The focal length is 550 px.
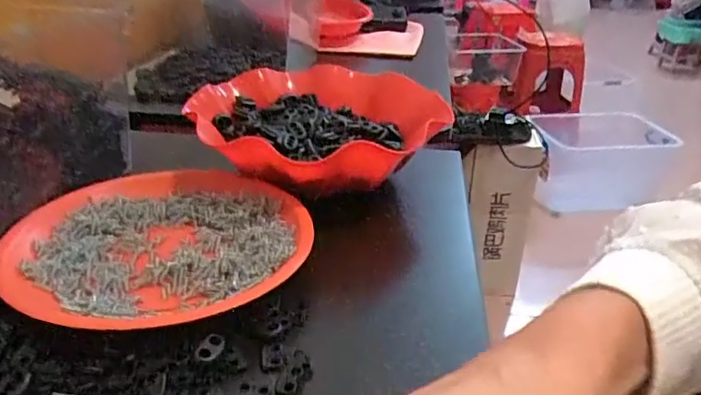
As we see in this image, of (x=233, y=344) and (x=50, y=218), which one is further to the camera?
(x=50, y=218)

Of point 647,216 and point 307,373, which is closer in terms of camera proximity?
point 647,216

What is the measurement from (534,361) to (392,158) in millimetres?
253

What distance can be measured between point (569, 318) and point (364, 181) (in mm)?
249

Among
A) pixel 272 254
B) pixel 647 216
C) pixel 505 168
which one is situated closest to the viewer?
pixel 647 216

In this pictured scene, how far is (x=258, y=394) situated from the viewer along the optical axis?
28.8cm

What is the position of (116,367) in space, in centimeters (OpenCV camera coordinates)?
(-12.2, 8.9, 28.9)

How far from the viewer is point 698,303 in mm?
231

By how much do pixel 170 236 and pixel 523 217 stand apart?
1.27 m

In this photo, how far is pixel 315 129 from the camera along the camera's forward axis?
478 millimetres

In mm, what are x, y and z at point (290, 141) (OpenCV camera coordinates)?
(-49, -46, 456)

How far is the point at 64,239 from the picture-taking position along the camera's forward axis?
1.256 feet

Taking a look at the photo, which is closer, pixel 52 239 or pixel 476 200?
pixel 52 239

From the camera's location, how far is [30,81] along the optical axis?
1.548ft

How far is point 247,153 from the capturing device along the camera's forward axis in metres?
0.42

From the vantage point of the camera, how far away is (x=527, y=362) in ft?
0.60

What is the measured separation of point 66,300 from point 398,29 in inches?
37.59

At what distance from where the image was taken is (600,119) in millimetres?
2433

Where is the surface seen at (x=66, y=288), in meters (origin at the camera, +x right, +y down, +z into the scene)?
(-0.176, 0.057, 0.344)

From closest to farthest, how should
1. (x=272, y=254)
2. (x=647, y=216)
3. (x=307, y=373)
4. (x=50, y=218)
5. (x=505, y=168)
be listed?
(x=647, y=216) → (x=307, y=373) → (x=272, y=254) → (x=50, y=218) → (x=505, y=168)

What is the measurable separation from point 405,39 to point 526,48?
1404 millimetres

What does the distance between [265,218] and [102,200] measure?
5.11 inches

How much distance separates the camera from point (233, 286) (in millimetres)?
348
